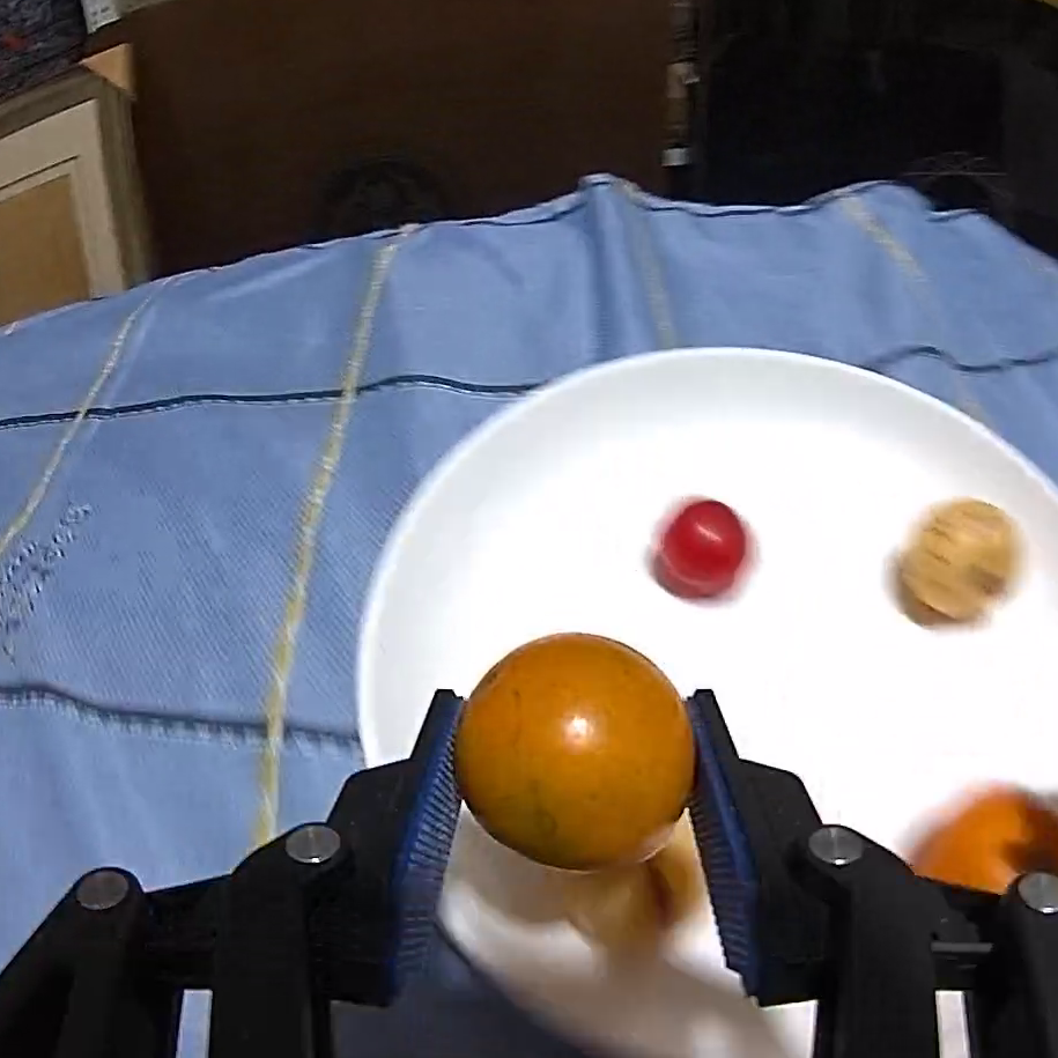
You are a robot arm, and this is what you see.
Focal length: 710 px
[request] Any idea how wide the tomato at (700, 554) is, in cm? Digits only.
[reply] 2.8
[request] In this image, is the smooth orange fruit at (571, 742) narrower than 6 cm?
[reply] Yes.
[request] What's the depth of the smooth orange fruit at (571, 742) in this frame, in cm? Digits only.
[reply] 9.5
[request] Distance, the smooth orange fruit at (571, 742) to the tomato at (700, 554), in cm? Digits only.
[reply] 13.3
